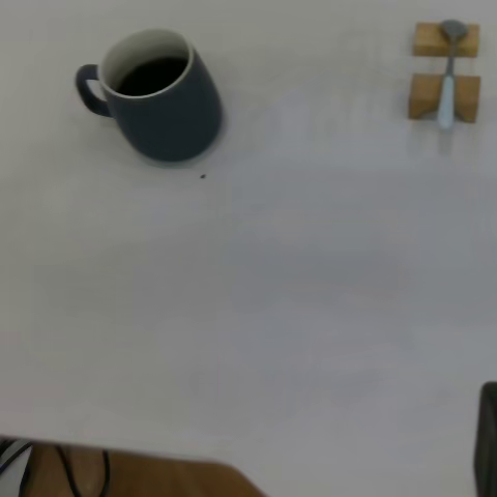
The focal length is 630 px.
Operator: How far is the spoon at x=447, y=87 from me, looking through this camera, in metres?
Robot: Approximately 0.541 metres
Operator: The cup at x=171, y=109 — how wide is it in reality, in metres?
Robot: Approximately 0.090 metres
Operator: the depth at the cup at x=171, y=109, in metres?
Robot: Approximately 0.524 metres
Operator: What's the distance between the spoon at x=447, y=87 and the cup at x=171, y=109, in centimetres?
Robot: Approximately 23.4 centimetres
